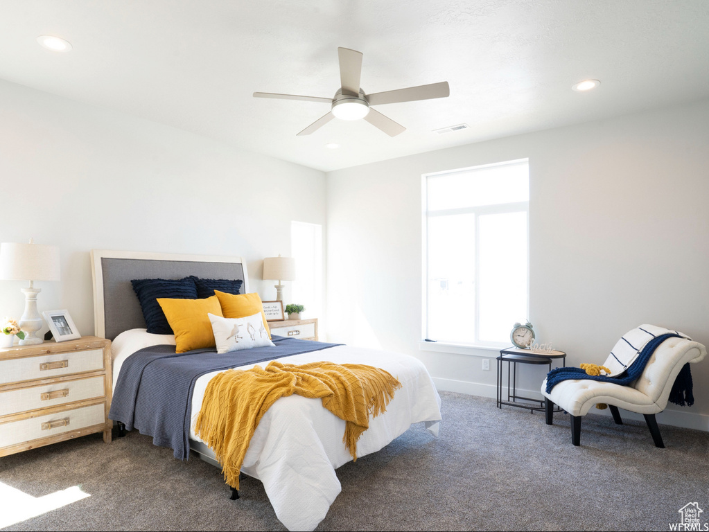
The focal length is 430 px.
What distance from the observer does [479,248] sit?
4727mm

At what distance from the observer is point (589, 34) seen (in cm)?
255

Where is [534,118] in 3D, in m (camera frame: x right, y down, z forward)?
(1.63, -1.33, 3.92)

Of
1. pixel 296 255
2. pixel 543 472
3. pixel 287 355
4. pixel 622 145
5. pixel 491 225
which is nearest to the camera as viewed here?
pixel 543 472

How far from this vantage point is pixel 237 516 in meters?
2.19

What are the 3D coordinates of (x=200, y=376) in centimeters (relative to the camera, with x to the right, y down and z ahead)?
(-92, 66, 260)

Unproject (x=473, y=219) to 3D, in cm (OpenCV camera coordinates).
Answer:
(132, -52, 478)

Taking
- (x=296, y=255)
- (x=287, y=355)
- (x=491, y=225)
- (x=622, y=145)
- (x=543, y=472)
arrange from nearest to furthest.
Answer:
(x=543, y=472) → (x=287, y=355) → (x=622, y=145) → (x=491, y=225) → (x=296, y=255)

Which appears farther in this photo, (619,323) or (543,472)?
(619,323)

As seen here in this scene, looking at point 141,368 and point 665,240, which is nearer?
point 141,368

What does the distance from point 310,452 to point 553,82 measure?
3.01m

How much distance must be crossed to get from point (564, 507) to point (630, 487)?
0.53m

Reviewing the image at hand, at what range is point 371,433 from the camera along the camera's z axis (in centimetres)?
255

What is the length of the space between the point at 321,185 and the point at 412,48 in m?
3.27

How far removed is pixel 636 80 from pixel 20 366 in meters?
4.63

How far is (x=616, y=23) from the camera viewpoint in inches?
96.1

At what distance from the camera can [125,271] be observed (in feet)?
12.1

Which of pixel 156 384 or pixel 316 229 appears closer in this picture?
pixel 156 384

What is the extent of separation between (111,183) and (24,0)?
1668 millimetres

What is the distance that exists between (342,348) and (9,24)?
9.72 ft

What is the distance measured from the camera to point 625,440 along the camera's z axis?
322cm

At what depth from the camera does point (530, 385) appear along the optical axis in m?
4.26

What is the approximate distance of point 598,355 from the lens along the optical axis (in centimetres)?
394
